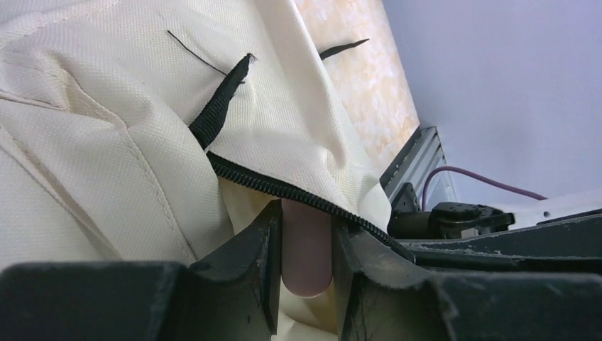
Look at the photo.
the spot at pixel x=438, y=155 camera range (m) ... 0.673
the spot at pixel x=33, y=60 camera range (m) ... 0.097
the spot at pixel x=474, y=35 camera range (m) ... 0.545
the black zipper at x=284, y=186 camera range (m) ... 0.120
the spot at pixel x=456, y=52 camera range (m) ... 0.575
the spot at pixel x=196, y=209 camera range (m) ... 0.120
